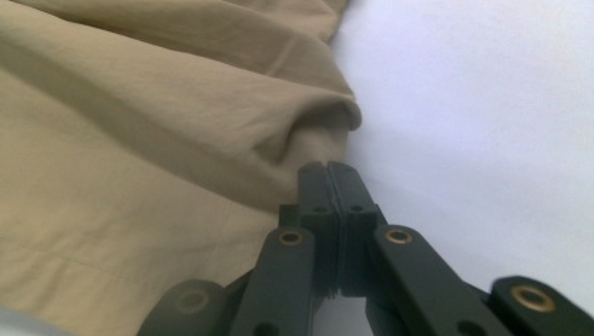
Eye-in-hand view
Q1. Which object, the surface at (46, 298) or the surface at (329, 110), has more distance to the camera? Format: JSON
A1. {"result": "surface at (329, 110)"}

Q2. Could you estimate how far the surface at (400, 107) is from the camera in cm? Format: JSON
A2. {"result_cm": 17.1}

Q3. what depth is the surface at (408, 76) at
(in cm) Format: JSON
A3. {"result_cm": 18.5}

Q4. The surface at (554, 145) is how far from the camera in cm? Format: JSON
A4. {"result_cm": 15.6}

